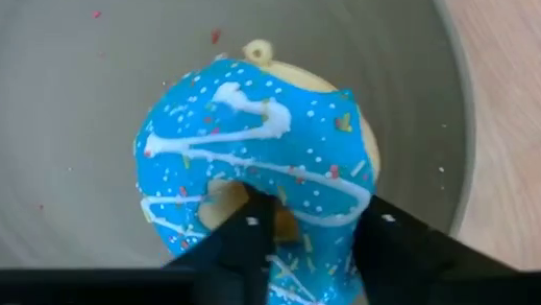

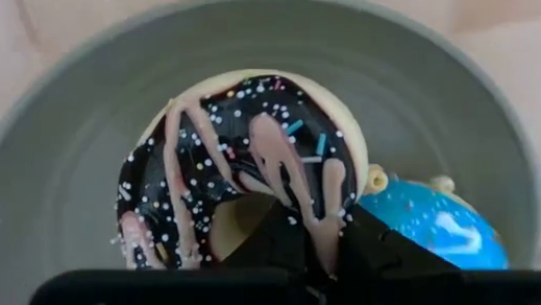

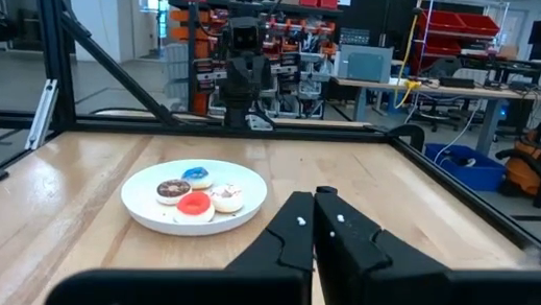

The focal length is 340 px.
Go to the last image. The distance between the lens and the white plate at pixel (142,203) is 17.6 inches.
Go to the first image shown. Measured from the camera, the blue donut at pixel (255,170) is 3.4 inches away.
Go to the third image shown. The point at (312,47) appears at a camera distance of 93.4 inches.
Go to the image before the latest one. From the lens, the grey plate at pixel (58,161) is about 4.8 inches away.
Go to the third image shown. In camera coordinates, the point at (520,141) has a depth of 100.9 inches.
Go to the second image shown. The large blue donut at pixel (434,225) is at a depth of 4.2 inches.
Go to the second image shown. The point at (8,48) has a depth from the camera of 4.4 inches.
